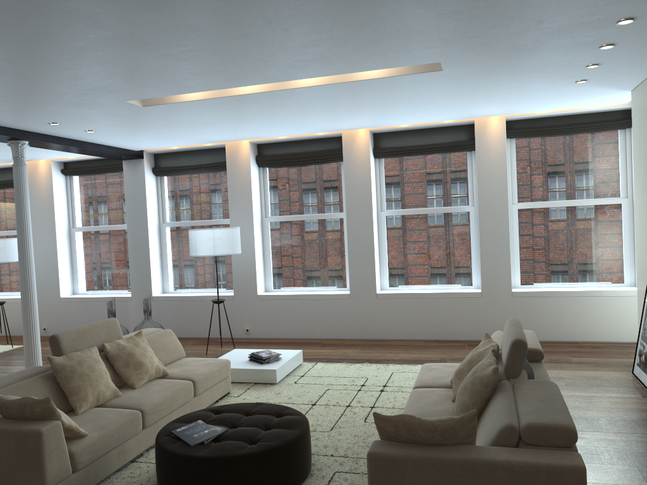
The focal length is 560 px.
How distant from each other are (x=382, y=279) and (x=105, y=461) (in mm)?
5167

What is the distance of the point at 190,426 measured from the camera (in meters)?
3.81

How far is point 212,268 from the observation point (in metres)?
9.10

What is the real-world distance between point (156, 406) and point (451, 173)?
5291 mm

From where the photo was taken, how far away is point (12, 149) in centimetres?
676

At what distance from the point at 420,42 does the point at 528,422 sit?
269 cm

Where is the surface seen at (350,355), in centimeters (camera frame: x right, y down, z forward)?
(35, 146, 719)

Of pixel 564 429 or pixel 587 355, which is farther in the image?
pixel 587 355

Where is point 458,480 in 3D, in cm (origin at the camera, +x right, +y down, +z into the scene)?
(64, 112, 264)

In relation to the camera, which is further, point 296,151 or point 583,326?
point 296,151

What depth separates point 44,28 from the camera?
11.2 ft

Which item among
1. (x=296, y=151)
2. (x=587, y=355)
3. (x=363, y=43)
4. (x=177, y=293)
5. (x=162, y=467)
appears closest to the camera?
(x=162, y=467)

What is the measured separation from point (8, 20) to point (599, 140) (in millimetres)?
6941

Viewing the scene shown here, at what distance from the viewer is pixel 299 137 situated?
8.25 meters

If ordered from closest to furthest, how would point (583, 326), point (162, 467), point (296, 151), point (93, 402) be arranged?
point (162, 467) → point (93, 402) → point (583, 326) → point (296, 151)

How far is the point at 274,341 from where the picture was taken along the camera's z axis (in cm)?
833

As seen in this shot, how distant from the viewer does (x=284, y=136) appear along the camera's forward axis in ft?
27.2

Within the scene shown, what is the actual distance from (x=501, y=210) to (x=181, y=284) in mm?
5170

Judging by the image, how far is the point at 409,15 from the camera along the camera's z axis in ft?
11.5

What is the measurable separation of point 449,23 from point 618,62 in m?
2.13

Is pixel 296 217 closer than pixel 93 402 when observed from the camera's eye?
No

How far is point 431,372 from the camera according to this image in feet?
15.9

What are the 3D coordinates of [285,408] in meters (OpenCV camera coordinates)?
(-0.28, 1.24, 4.19)
